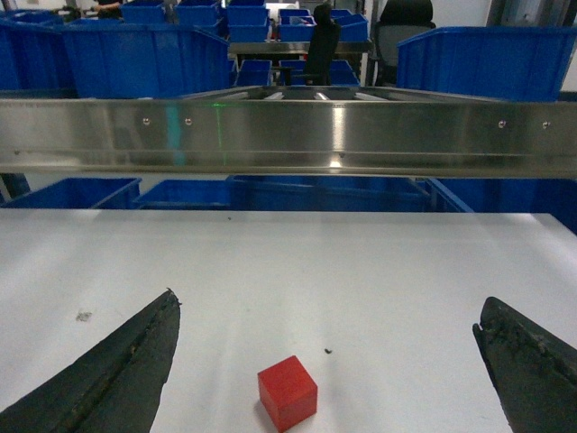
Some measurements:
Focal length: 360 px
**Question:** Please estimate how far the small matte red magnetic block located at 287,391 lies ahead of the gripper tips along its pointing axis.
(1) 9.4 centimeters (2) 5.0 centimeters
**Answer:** 1

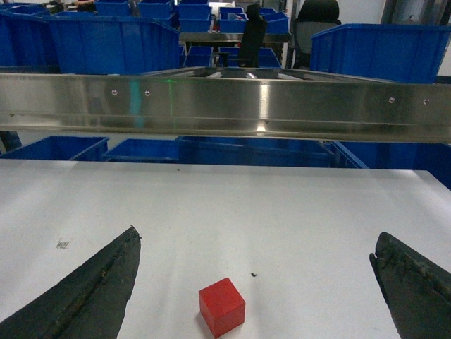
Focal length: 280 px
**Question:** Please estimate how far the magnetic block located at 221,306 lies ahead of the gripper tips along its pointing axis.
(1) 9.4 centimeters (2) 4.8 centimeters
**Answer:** 1

